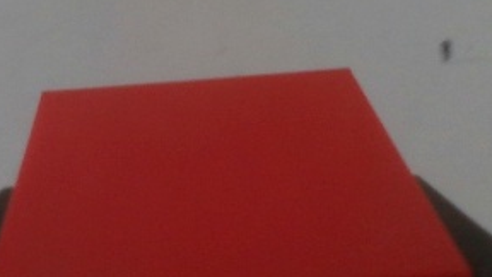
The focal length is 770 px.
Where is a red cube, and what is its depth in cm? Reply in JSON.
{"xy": [222, 218], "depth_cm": 9.1}
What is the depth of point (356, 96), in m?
0.130
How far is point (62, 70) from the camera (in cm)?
19.0
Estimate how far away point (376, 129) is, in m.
0.118
